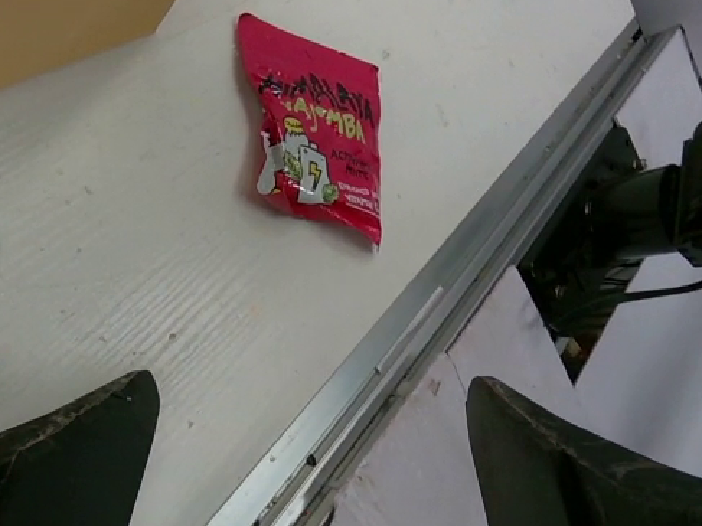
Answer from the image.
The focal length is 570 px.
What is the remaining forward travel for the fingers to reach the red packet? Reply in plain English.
Estimated 18.5 cm.
